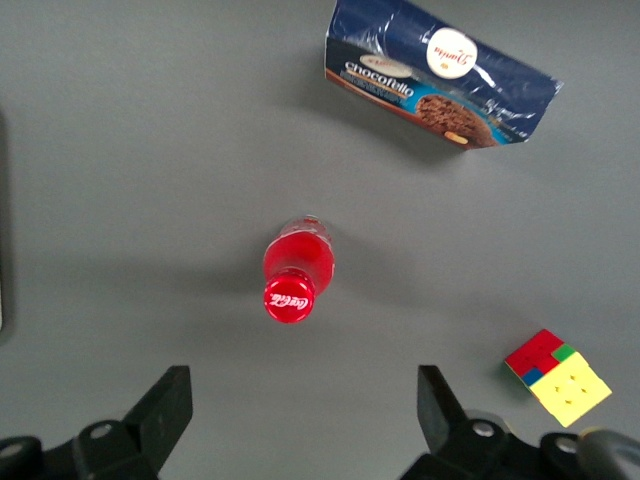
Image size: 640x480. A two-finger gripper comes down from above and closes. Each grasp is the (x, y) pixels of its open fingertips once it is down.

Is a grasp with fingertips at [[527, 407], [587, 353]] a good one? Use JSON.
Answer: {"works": true}

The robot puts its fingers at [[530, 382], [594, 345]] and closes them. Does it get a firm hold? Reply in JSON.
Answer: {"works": false, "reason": "finger_hits_object"}

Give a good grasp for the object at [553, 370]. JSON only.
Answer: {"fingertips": [[521, 398], [582, 350]]}

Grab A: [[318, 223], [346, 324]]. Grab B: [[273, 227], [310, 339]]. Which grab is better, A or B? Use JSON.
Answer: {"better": "B", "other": "slips"}

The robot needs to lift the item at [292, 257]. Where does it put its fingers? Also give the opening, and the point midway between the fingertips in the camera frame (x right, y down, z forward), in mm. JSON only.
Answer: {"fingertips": [[256, 263], [334, 285]], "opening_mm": 50, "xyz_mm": [-18, 21, 236]}

